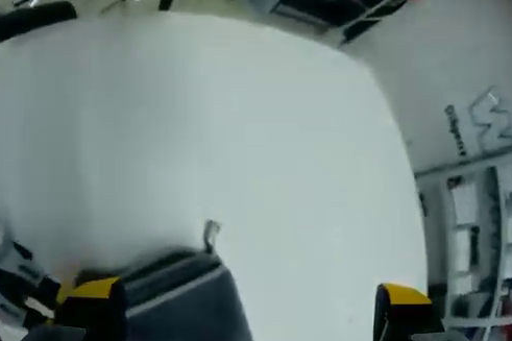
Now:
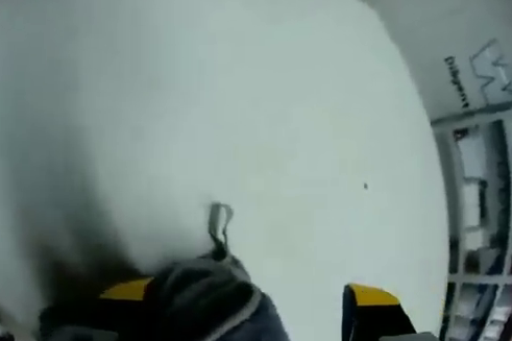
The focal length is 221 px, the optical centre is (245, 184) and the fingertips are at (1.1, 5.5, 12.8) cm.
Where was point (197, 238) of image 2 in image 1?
[191, 241]
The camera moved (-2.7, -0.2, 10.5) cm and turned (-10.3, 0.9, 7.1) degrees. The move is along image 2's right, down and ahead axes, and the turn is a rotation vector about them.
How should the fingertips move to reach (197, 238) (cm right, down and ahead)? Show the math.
Match in image 1: (191, 241)
Lens distortion: too large to triangulate
Depth by eye ≈ 17.3 cm
Right of the camera ≈ -3.9 cm
Down from the camera ≈ 4.3 cm
From the fingertips = (right, down, depth) − fingertips = (-3.9, 4.3, 17.3) − (1.1, 5.5, 12.8) = (-5.0, -1.2, 4.5) cm
Would the fingertips close on that exact spot? no
